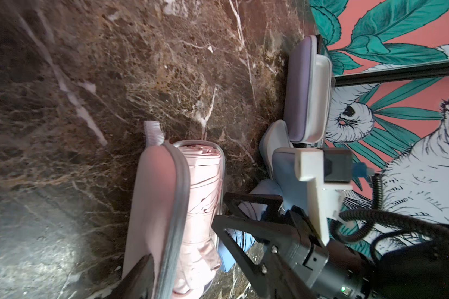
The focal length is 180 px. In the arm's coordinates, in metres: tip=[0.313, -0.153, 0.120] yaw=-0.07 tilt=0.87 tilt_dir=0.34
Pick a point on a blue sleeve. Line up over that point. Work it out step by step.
Blue sleeve: at (282, 174)
Spot straight below the gripper: (123, 204)
Gap right in the picture ≈ 0.235 m
Gap up in the picture ≈ -0.009 m, ignoring height (the point only appears above the landing spot because of the viewpoint)
Picture right, in the arm's axes = (cos(yaw), sin(yaw)) = (cos(-0.07), sin(-0.07)) = (0.998, -0.070)
Picture up, in the arm's axes = (-sin(yaw), cos(yaw)) = (0.070, 0.998)
Move = gap right × picture right + gap up × picture up = 0.235 × (0.998, -0.070) + (-0.009) × (0.070, 0.998) = (0.234, -0.025) m
Target = tip + move = (0.313, -0.153) + (0.234, -0.025) = (0.547, -0.178) m
Distance to move = √(0.234² + (-0.025)²) = 0.235 m
Lined up before moving (within 0.02 m)? 0.235 ≥ 0.02, so no
